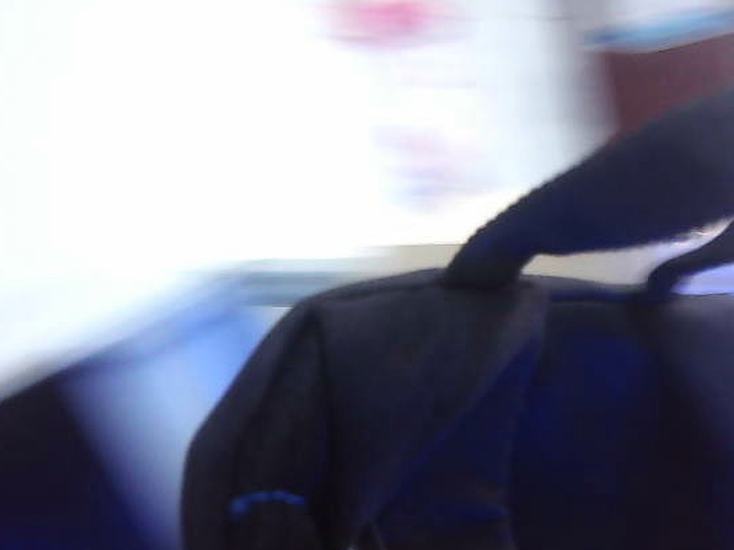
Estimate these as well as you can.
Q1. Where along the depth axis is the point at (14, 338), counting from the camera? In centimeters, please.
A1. 48.1 centimeters

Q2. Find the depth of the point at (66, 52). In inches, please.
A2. 20.0 inches

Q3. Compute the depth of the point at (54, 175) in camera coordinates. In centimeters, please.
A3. 50.4 centimeters

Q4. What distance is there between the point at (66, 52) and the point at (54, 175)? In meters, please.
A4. 0.102 meters

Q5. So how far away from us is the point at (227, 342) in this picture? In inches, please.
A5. 24.3 inches

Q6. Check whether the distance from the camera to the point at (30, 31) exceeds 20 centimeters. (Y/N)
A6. Y

